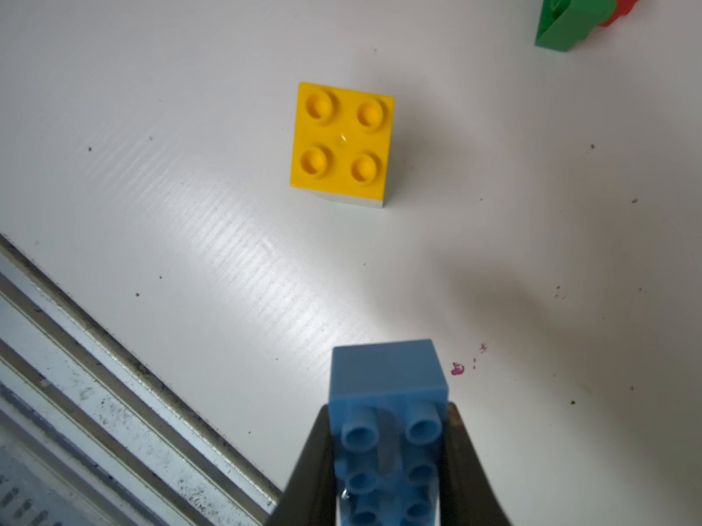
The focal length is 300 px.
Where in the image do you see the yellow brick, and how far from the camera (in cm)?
(341, 136), 10.0 cm

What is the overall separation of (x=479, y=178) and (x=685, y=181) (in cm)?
13.2

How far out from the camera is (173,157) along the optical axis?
178 mm

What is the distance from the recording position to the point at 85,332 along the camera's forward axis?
194mm

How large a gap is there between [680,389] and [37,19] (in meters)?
0.435

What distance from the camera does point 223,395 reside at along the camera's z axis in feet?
0.639

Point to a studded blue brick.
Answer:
(387, 377)

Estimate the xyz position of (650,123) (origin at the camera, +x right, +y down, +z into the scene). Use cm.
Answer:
(18.2, -7.9, 15.9)

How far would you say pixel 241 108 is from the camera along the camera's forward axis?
0.564 ft

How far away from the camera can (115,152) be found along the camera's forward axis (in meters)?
0.180

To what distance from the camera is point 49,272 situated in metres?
0.191

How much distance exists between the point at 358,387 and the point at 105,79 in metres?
0.205

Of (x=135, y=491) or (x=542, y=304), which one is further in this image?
(x=135, y=491)

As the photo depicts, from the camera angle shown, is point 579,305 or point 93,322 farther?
point 93,322

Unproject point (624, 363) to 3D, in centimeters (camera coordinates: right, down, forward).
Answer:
(18.1, 6.2, 17.7)

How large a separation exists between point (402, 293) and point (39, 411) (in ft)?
0.751

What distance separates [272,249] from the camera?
18.1 cm

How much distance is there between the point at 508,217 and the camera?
6.71 inches
